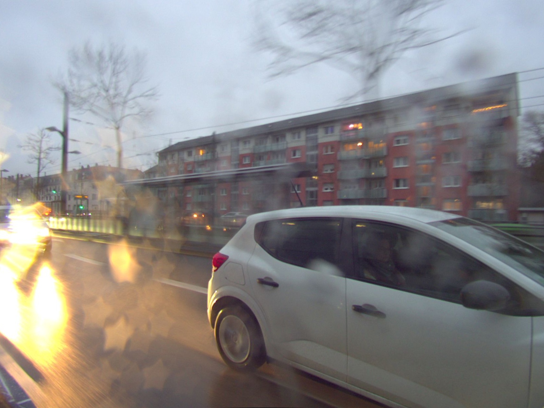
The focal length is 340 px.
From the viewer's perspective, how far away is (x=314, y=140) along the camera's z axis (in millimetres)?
53176

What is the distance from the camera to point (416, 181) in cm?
4120

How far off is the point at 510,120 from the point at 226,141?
4217cm

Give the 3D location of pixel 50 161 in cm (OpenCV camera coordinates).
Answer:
(-1675, -312, 2538)

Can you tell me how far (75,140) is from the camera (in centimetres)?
2078

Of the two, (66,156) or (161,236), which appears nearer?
(161,236)

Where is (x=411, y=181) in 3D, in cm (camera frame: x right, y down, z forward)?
(1687, -262, 4140)

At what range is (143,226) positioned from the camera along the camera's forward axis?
15640 millimetres

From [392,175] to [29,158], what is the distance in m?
37.6

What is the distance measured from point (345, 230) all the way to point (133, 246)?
1211cm

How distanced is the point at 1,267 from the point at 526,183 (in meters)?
39.5

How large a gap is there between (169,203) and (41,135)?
17.2 metres

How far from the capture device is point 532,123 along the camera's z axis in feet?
107

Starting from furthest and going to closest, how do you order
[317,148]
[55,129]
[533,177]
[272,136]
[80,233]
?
[272,136], [317,148], [533,177], [55,129], [80,233]

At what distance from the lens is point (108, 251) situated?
11540mm

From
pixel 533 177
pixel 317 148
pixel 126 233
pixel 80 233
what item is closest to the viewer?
pixel 126 233

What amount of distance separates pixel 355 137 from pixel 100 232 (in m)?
36.7

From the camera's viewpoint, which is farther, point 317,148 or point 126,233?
point 317,148

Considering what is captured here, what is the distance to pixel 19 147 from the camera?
23.6 m

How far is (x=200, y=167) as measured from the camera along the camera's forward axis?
224 feet

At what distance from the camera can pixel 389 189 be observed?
141 ft

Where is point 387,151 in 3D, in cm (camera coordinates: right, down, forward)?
(1466, -653, 4330)
